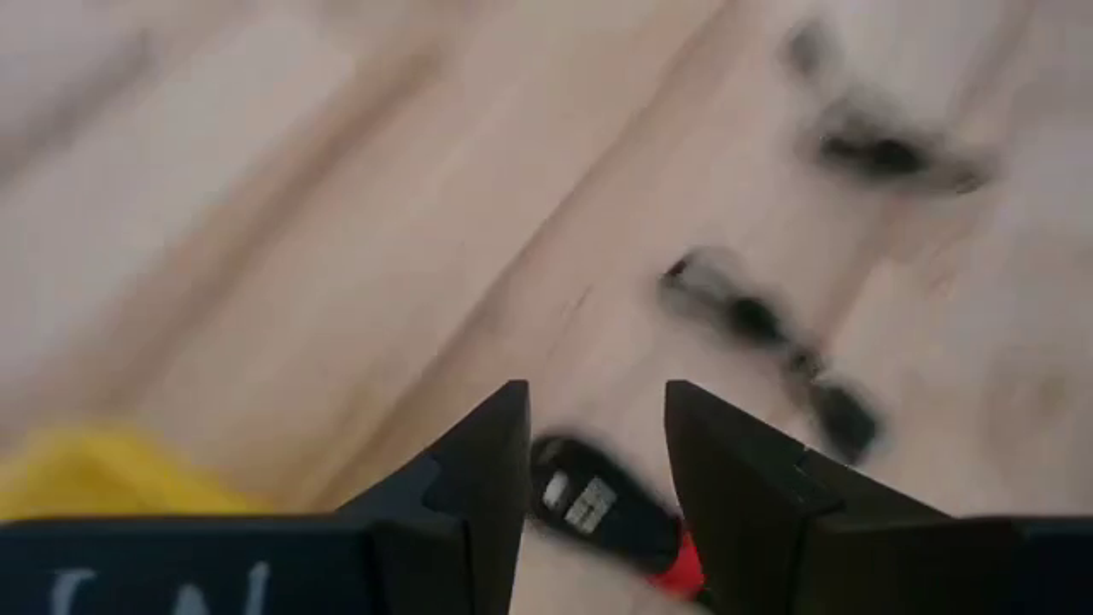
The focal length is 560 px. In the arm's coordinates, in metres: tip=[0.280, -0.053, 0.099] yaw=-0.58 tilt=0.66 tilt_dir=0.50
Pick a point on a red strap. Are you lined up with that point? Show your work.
Red strap: pixel (680, 579)
Going straight down, the gripper lands at: (478, 423)
Offset right in the image ≈ 0.074 m
Offset up in the image ≈ -0.059 m
Image right, in the arm's axes = (cos(yaw), sin(yaw)) = (cos(-0.58), sin(-0.58)) = (0.836, -0.548)
Image up, in the arm's axes = (-sin(yaw), cos(yaw)) = (0.548, 0.836)
Move = offset right × image right + offset up × image up = 0.074 × (0.836, -0.548) + (-0.059) × (0.548, 0.836) = (0.030, -0.090) m
Goal = tip + move = (0.280, -0.053) + (0.030, -0.090) = (0.310, -0.143) m
Distance to move = √(0.030² + (-0.090)²) = 0.095 m
Lined up (within 0.02 m)? 0.095 ≥ 0.02, so no
